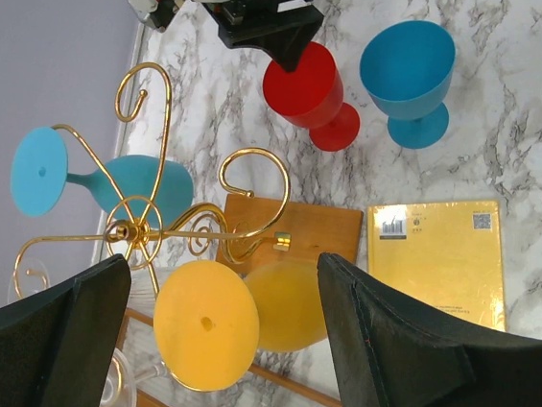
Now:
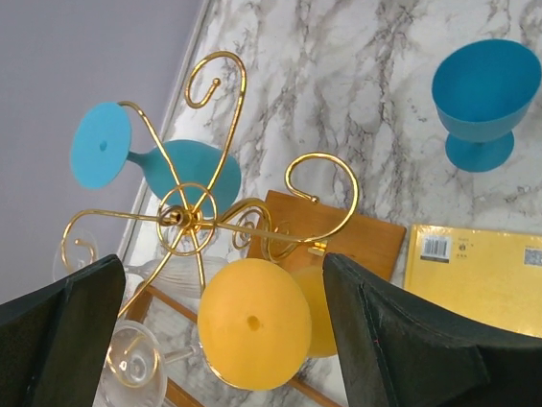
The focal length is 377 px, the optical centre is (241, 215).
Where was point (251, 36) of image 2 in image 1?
[191, 46]
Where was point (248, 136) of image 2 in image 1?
[202, 144]
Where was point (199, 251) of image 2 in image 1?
[150, 261]
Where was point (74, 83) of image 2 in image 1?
[16, 114]
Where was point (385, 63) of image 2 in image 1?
hidden
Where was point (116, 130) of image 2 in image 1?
[52, 154]
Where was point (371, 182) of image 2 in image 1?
[324, 172]
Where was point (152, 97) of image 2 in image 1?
[100, 118]
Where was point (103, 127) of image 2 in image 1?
[39, 153]
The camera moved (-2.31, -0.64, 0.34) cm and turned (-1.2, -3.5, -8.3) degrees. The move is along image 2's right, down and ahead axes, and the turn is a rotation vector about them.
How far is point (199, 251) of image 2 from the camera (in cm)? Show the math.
In image 1: (150, 261)
Lens distortion: small
With the camera's turn undone = (150, 261) rotated by (1.2, 3.5, 8.3) degrees = (169, 241)
Shift in x = 169 - 199 = -30 px
Pixels from centre = 169 - 241 = -72 px
Depth = (focal length * move right - pixels from centre * move ahead) / shift = (377 * (-2.31) - (-72) * 0.34) / (-30) = (-870.87 - (-24.48)) / (-30) = -846.39 / (-30) = 28.2 cm
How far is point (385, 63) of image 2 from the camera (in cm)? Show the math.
In image 1: hidden, so can't triangulate
Estimated depth ≈ 55.6 cm
